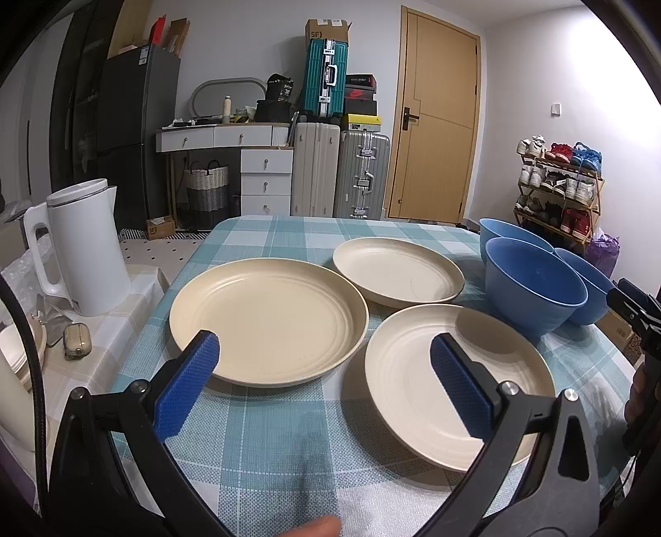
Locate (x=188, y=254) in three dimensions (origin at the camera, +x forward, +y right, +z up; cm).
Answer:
(160.2, -94.8, 1.3)

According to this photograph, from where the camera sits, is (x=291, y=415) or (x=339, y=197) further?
(x=339, y=197)

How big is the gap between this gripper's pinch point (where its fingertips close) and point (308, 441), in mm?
120

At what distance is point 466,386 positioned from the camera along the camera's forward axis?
0.227 feet

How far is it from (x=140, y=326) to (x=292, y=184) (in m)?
1.683

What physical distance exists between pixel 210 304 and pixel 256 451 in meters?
0.200

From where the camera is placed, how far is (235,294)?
32.8 cm

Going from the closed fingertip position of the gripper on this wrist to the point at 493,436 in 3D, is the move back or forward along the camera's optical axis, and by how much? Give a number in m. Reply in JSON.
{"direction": "back", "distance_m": 0.087}

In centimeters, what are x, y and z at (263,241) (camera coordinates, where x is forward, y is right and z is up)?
(53.2, -12.8, 3.1)

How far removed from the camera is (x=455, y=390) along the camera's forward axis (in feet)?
0.251

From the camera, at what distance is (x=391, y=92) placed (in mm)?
2157

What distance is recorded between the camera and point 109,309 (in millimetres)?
380

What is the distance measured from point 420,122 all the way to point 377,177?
108.3 centimetres

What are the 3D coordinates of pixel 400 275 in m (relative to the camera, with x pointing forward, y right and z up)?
(0.436, 0.138, -0.034)

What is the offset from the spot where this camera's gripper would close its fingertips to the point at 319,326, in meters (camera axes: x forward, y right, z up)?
(0.162, -0.005, -0.049)

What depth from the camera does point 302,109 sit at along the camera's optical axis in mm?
1837

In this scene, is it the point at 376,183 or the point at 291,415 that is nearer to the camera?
the point at 291,415

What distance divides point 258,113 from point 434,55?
2114mm

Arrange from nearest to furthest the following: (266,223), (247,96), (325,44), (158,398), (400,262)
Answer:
(158,398) < (400,262) < (266,223) < (325,44) < (247,96)

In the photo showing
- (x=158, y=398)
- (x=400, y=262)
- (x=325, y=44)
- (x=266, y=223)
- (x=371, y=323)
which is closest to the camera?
(x=158, y=398)

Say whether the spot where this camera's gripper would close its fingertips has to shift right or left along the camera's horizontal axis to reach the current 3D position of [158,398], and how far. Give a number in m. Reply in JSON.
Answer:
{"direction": "left", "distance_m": 0.050}

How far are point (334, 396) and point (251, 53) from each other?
2663mm

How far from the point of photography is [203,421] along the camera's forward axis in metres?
0.164

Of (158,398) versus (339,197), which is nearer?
(158,398)

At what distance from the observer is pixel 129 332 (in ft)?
1.238

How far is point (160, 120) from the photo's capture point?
5.425 feet

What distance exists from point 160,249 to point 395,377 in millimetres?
1915
